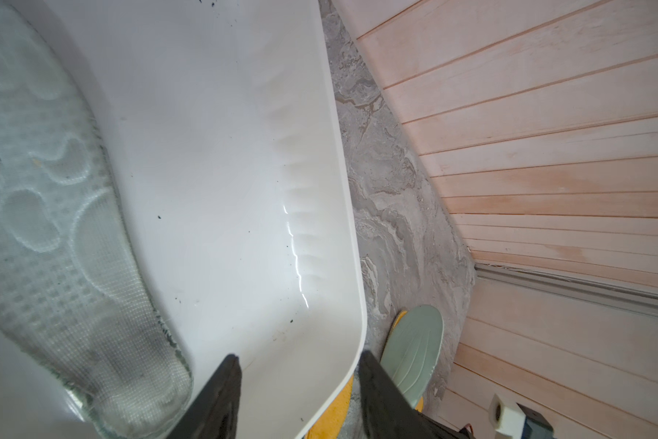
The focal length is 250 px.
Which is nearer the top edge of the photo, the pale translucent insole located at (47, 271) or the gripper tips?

the pale translucent insole located at (47, 271)

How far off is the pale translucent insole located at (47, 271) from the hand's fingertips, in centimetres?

15.2 cm

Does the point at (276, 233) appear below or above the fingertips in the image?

above

